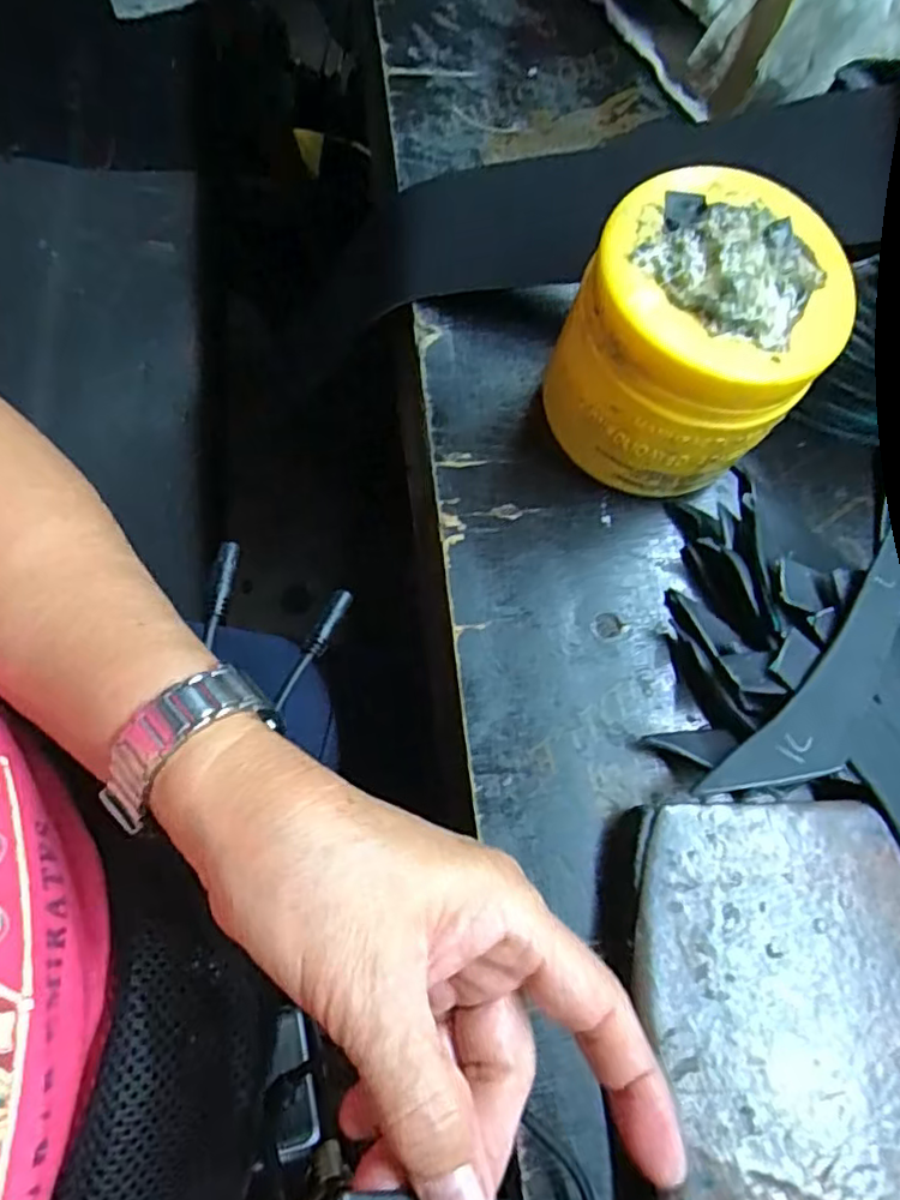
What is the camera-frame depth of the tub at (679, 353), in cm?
29.0
